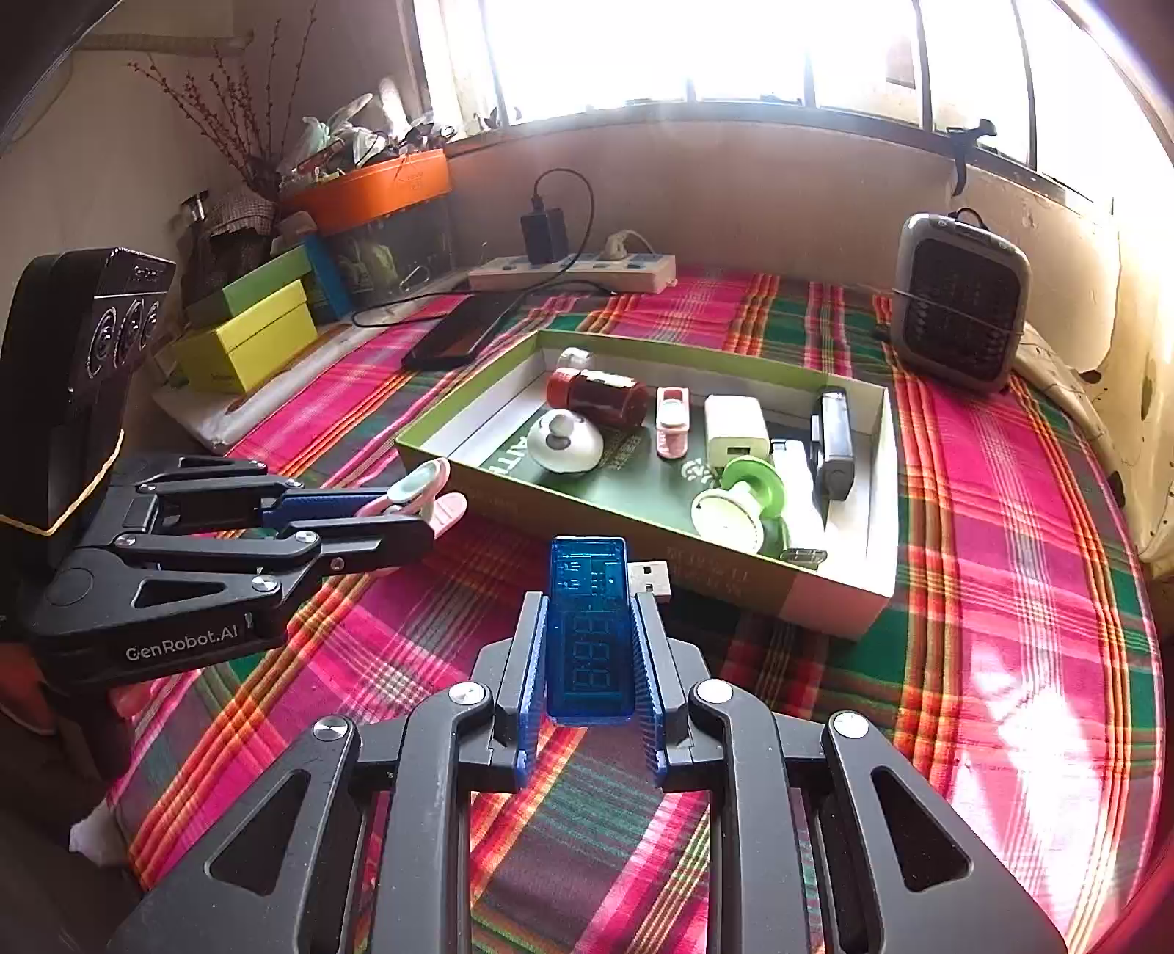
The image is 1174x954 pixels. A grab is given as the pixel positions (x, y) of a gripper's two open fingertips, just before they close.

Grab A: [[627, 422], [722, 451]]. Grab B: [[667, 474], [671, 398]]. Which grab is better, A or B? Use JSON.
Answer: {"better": "B", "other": "blocked"}

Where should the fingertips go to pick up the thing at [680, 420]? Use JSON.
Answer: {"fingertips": [[654, 471], [691, 401]]}

